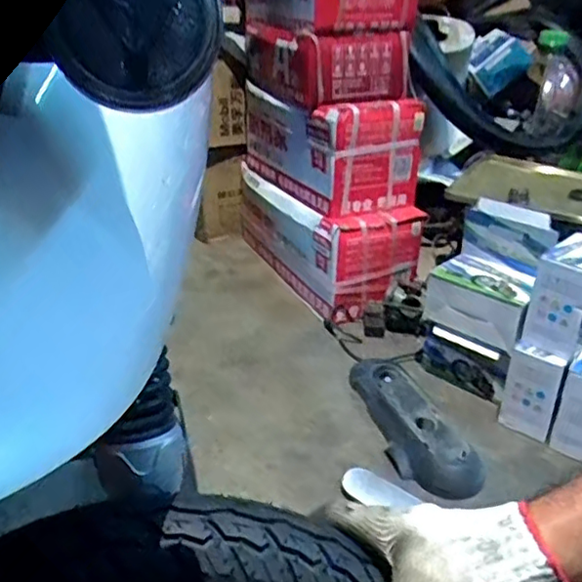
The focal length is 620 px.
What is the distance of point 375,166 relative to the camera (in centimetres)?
120.6

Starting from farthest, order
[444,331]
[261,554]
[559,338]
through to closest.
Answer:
[444,331], [559,338], [261,554]

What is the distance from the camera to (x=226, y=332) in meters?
1.22

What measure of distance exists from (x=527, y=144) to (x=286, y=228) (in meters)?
0.62

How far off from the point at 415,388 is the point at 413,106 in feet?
1.83

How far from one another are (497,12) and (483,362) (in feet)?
3.94

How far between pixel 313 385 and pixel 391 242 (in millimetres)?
339

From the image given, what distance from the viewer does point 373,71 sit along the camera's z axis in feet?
3.86

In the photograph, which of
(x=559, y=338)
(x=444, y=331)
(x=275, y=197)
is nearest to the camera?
(x=559, y=338)

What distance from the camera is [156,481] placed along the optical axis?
0.36 meters

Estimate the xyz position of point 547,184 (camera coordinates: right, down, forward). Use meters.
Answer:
(0.482, -0.201, 1.162)

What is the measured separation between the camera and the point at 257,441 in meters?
0.94

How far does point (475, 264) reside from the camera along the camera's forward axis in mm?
1062

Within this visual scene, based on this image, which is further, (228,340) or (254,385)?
(228,340)

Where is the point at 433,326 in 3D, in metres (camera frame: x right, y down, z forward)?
(0.243, 0.061, 1.055)

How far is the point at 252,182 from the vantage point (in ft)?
4.99

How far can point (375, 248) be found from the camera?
1210 mm

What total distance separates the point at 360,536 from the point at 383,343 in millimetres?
890

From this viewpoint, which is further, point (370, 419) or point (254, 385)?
point (254, 385)

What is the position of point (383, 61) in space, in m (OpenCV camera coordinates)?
(0.175, -0.436, 1.171)

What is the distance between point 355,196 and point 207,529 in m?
0.96

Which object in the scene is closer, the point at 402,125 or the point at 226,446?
the point at 226,446

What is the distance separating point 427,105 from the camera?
4.067 ft
